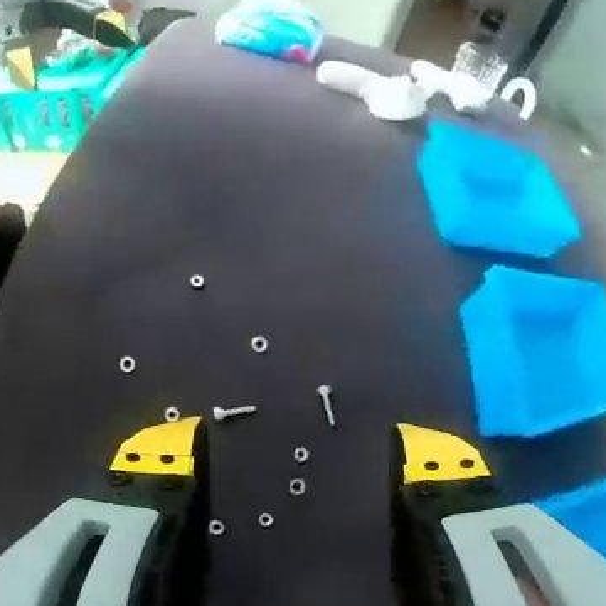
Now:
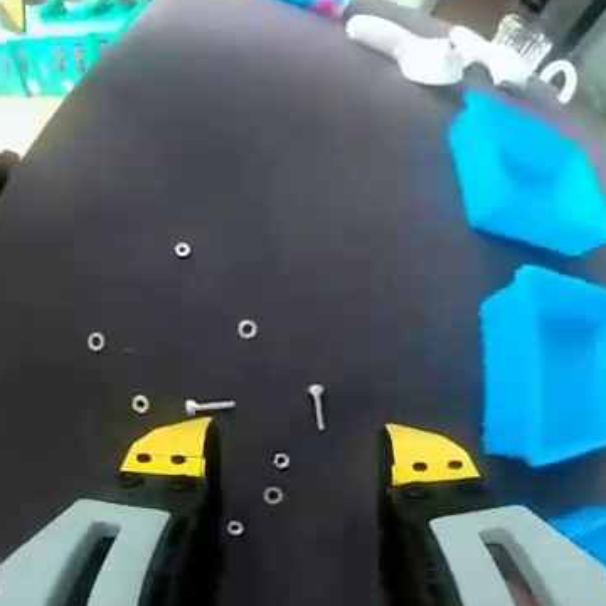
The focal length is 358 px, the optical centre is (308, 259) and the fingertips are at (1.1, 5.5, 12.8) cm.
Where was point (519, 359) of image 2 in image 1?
[500, 350]
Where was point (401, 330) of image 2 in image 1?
[391, 336]
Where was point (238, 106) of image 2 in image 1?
[227, 153]
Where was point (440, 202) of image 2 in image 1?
[414, 222]
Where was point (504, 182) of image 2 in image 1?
[470, 199]
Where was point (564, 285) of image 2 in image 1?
[535, 281]
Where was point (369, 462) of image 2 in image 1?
[381, 460]
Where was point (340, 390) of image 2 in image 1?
[346, 391]
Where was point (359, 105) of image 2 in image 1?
[333, 143]
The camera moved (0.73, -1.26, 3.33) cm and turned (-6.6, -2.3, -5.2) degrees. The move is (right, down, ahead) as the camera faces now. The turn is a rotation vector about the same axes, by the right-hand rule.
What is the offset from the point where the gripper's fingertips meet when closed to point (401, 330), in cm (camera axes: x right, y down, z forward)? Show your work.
In image 1: (391, 336)
Lens distortion: small
Without the rotation = (391, 336) rotated by (6.6, 2.3, 5.2) degrees = (399, 302)
Parallax in y = 302 - 330 = -28 px
Pixels from centre = 302 - 259 = 43 px
Depth = (focal length * move down - pixels from centre * move ahead) / parallax = (358 * (-1.26) - 43 * 3.33) / (-28) = (-451.08 - 143.19) / (-28) = -594.27 / (-28) = 21.2 cm
Right of the camera ~ 5.7 cm
Down from the camera ~ 4.4 cm
From the fingertips = (right, down, depth) - fingertips = (5.7, 4.4, 21.2) - (1.1, 5.5, 12.8) = (4.6, -1.1, 8.4) cm
Between the fingers? no
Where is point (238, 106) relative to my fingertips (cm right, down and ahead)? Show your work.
In image 1: (227, 153)
Lens distortion: too large to triangulate
Depth by eye ~ 25.7 cm
Right of the camera ~ -5.5 cm
Down from the camera ~ -11.9 cm
From the fingertips = (right, down, depth) - fingertips = (-5.5, -11.9, 25.7) - (1.1, 5.5, 12.8) = (-6.6, -17.4, 12.9) cm
Between the fingers? no
